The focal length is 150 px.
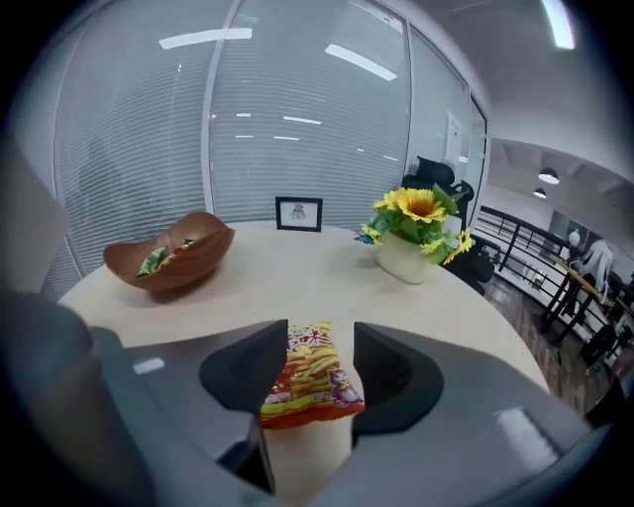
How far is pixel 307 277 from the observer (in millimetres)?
265

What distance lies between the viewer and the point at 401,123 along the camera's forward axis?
68.5cm

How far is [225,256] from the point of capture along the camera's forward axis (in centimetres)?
31.4

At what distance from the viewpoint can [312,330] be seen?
14.0 centimetres

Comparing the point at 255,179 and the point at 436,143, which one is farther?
the point at 436,143

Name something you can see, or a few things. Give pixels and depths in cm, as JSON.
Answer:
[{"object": "orange foil snack packet", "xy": [306, 382], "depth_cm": 9.1}]

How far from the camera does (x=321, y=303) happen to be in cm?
21.0

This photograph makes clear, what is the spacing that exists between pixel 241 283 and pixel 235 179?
52.8 centimetres

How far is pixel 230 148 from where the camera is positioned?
1.604ft

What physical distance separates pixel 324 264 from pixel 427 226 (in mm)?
201

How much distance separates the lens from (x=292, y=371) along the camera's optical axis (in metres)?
0.099

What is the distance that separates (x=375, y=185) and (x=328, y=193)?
0.315m

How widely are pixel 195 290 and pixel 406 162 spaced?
118.4cm

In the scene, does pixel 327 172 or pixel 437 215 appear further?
pixel 327 172

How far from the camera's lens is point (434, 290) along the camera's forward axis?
0.780 feet

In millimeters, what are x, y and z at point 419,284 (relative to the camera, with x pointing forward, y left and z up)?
(256, -196, -65)

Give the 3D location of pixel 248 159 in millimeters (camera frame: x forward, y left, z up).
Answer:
(537, 295, 384)

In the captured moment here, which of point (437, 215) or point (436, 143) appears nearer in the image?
point (437, 215)
